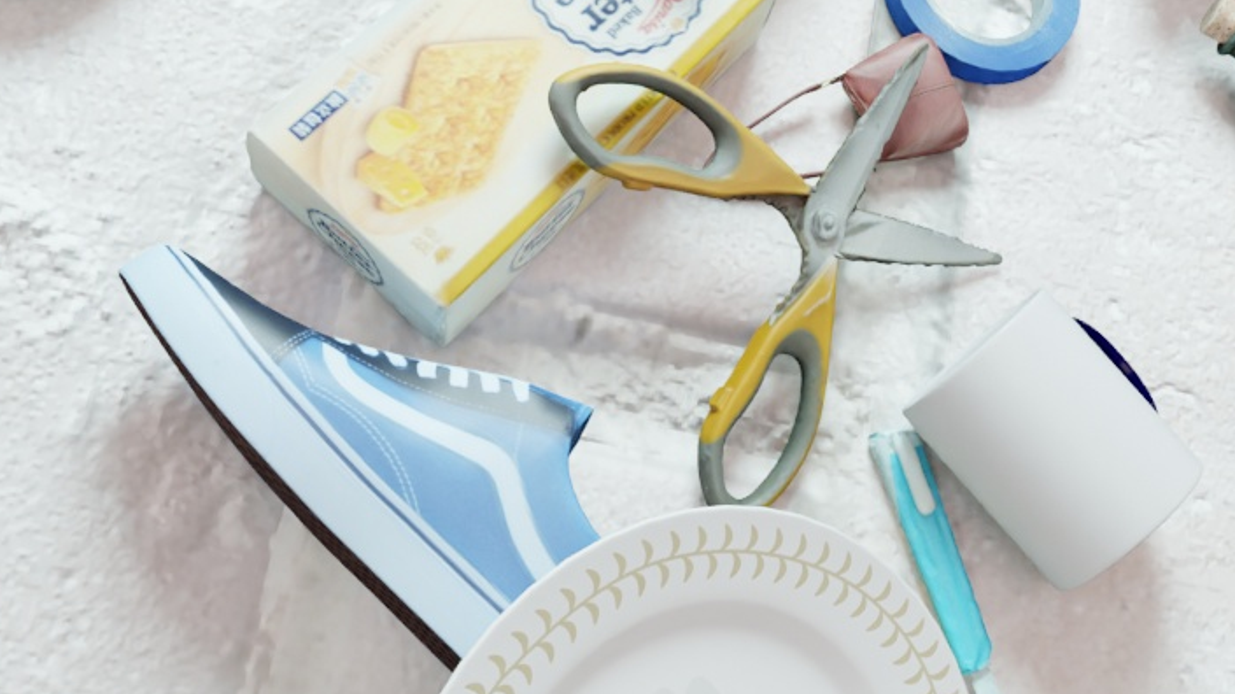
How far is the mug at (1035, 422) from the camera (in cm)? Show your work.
Opposite edges: (970, 349), (1142, 542)
Physical size across the line of sight: about 10.8 cm
Apparent size = sqrt((1142 - 970)^2 + (542 - 349)^2) = 259 px
Focal length: about 1610 px
Distance = focal length * physical size / apparent size = 1610 * 10.8 / 259 = 67.1 cm
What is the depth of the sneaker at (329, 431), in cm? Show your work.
Opposite edges: (141, 252), (503, 611)
Physical size across the line of sight: about 18.9 cm
Apparent size = sqrt((503 - 141)^2 + (611 - 252)^2) = 510 px
Distance = focal length * physical size / apparent size = 1610 * 18.9 / 510 = 59.7 cm
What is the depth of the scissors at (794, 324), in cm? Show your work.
Opposite edges: (596, 64), (768, 505)
Physical size across the line of sight: about 19.5 cm
Apparent size = sqrt((768 - 596)^2 + (505 - 64)^2) = 473 px
Distance = focal length * physical size / apparent size = 1610 * 19.5 / 473 = 66.4 cm
